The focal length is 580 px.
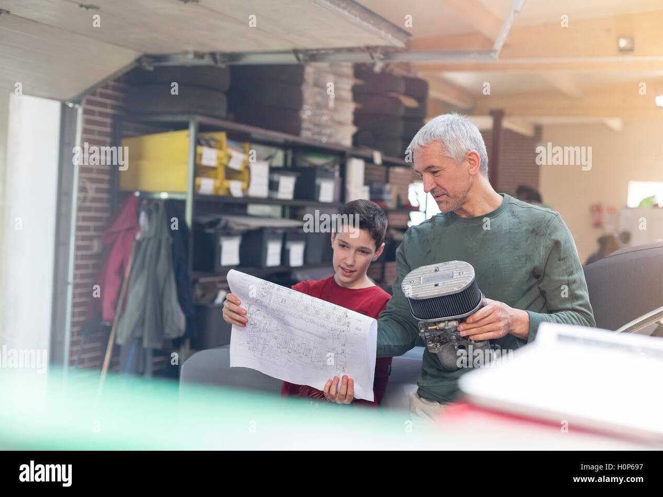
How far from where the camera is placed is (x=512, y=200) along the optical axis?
1832 mm

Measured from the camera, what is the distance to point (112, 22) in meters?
2.72

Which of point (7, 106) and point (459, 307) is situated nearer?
point (459, 307)

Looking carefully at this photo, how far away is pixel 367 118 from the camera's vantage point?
6.04 meters

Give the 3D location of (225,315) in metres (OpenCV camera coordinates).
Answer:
(-0.34, 0.21, 1.84)

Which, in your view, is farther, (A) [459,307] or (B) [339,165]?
(B) [339,165]

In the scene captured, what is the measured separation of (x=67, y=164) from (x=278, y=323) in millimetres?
2588

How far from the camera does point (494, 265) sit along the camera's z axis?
1729 millimetres

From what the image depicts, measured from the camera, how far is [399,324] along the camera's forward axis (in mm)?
1849

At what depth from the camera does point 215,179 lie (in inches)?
159

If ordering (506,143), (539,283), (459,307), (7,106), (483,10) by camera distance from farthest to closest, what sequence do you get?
(506,143), (483,10), (7,106), (539,283), (459,307)

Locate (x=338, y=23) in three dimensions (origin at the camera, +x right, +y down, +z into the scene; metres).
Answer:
(0.03, -1.02, 2.63)

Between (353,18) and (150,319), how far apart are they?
222cm

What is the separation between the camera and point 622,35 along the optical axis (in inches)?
218

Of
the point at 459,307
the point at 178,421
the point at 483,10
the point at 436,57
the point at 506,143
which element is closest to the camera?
the point at 459,307

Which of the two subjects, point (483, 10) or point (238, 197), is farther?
point (483, 10)

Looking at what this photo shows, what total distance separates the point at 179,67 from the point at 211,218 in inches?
40.6

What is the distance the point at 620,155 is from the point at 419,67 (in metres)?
7.60

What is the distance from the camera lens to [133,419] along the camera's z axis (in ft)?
12.4

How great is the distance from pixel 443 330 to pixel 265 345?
0.59 m

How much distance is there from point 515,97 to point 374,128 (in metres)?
5.66

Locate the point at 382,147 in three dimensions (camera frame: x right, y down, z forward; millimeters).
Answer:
(545, -1070, 6121)

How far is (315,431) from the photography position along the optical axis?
189 cm
